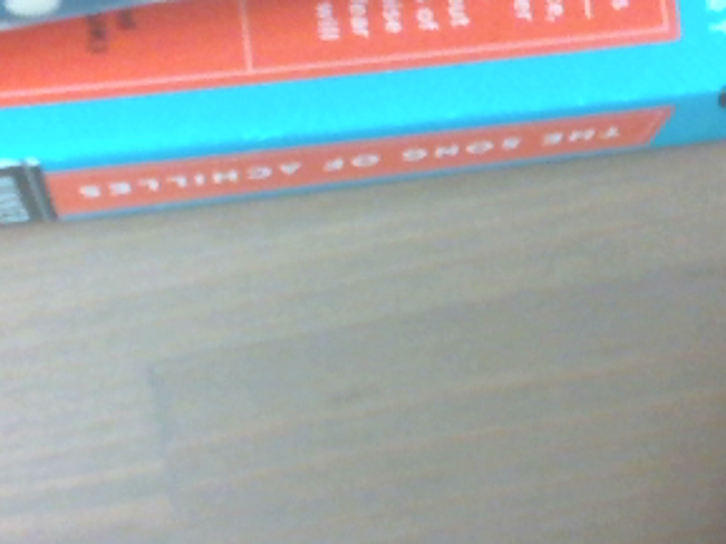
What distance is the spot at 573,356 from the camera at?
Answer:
approximately 22.2 centimeters
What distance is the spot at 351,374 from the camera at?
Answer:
approximately 21.8 centimeters
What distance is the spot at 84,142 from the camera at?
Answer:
approximately 19.3 centimeters
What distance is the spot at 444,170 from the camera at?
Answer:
approximately 22.0 centimeters
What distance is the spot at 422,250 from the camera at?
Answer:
approximately 22.3 centimeters
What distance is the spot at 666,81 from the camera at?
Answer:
approximately 20.4 centimeters
